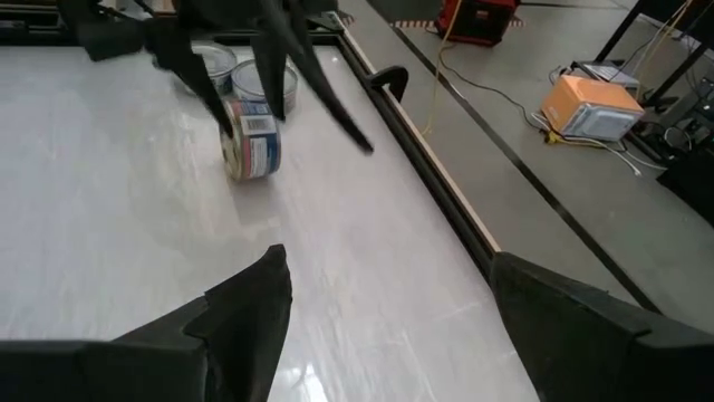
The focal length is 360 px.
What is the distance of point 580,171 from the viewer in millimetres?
1971

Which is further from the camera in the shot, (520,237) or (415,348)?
(520,237)

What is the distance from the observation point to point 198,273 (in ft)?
1.049

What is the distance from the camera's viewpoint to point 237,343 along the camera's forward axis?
0.069 metres

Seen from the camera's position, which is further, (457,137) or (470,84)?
(470,84)

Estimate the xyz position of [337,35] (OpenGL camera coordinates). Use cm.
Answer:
(-4.3, 28.7, -61.6)

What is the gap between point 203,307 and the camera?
68 mm

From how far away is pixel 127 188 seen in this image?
362 mm

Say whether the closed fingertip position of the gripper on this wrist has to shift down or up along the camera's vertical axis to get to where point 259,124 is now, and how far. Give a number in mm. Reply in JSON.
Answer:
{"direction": "up", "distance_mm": 93}

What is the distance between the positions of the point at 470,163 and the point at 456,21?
1.301 metres

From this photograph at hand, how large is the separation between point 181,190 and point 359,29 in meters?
2.438

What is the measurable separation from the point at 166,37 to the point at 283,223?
7.62 inches

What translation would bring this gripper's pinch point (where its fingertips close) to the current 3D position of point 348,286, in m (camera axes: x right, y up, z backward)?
(-0.023, -0.061, -0.232)

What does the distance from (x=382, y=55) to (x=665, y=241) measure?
1866 millimetres

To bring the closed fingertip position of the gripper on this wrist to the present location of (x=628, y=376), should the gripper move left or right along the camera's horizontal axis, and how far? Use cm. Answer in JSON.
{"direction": "right", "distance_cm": 3.3}

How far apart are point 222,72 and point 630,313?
0.501 m

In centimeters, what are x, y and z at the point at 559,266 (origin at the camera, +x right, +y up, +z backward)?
(82.8, -26.8, -150.4)

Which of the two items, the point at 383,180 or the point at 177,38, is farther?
the point at 383,180

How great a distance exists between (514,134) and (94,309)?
7.037 feet

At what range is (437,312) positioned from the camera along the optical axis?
342 millimetres

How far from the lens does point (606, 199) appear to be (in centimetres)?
186.0

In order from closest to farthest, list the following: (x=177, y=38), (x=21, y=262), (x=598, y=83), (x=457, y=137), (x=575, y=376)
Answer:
(x=575, y=376) < (x=177, y=38) < (x=21, y=262) < (x=457, y=137) < (x=598, y=83)

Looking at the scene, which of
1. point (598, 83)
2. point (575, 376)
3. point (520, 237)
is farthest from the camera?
point (598, 83)

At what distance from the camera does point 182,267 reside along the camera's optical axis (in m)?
0.320

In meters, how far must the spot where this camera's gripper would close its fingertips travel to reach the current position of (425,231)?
0.299

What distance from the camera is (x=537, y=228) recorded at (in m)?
1.619

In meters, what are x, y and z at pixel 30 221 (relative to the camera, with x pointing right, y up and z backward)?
(-0.297, -0.017, -0.318)
